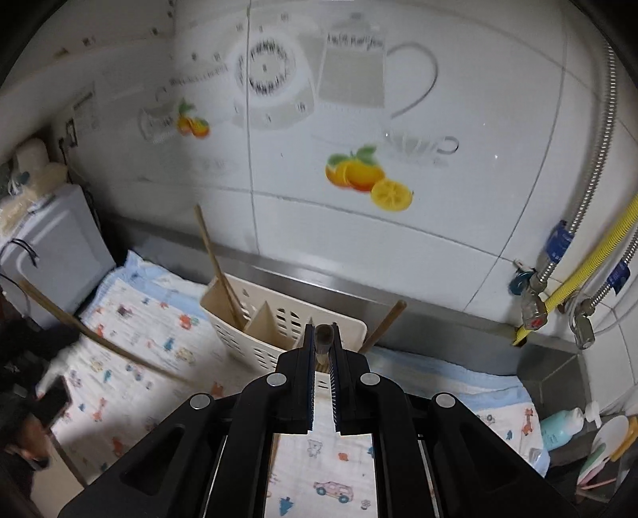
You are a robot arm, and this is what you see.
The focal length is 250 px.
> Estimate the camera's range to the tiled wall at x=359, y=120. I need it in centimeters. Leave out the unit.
20.7
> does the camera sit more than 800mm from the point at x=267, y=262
no
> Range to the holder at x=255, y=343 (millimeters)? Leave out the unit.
253
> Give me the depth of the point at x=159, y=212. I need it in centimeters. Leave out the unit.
40.3
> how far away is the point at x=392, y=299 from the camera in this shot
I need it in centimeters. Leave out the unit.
33.8
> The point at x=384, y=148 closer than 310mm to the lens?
yes
